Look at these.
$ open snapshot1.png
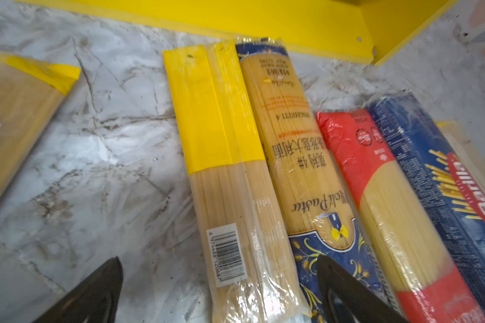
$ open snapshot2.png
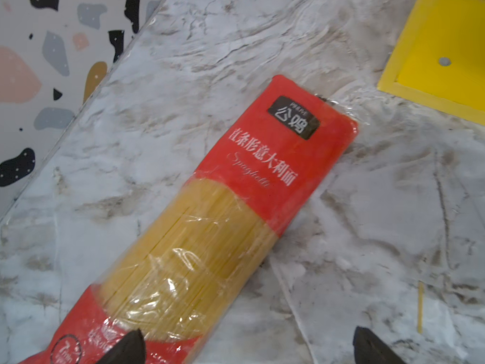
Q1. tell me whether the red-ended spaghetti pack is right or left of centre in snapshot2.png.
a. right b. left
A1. b.

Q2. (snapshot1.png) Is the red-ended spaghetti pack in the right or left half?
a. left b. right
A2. b.

